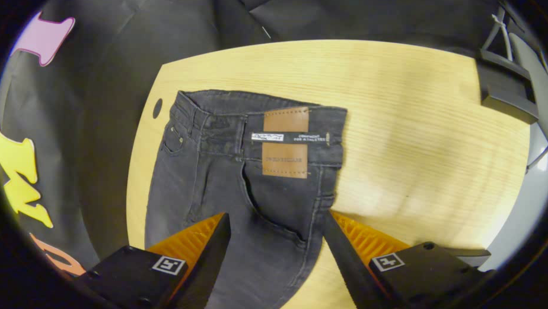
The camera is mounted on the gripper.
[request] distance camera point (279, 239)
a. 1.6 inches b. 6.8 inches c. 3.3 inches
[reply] b.
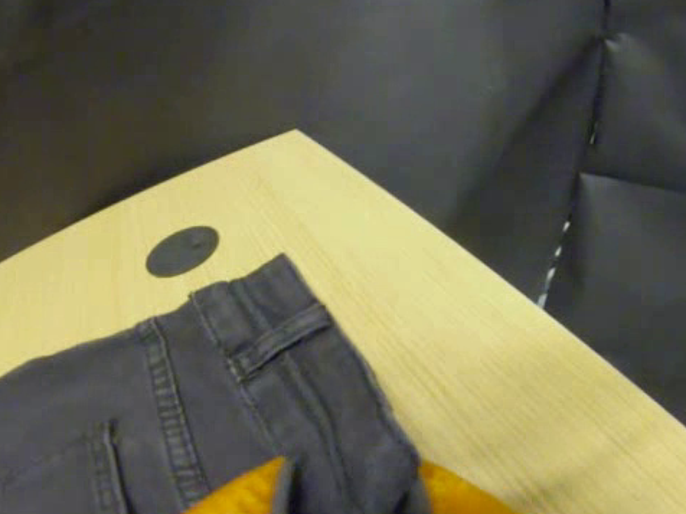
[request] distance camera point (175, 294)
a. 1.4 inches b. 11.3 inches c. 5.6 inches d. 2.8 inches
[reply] b.
